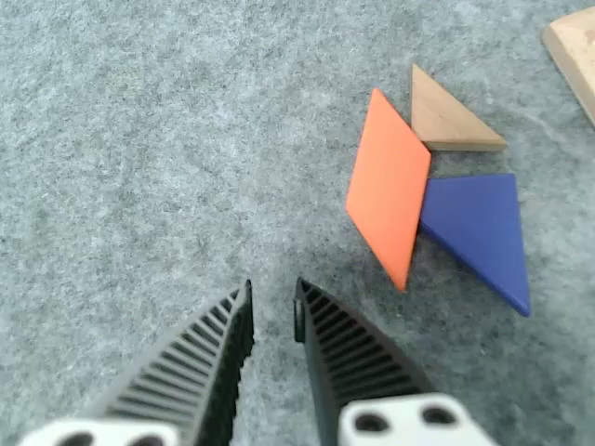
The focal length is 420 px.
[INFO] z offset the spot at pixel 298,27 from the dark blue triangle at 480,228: 3.6 cm.
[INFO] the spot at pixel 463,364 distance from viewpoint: 13.8 cm.
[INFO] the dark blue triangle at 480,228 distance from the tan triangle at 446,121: 3.9 cm.
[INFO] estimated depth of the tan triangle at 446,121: 14.8 cm.
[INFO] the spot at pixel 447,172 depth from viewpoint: 14.9 cm.
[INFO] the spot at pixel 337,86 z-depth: 16.7 cm.
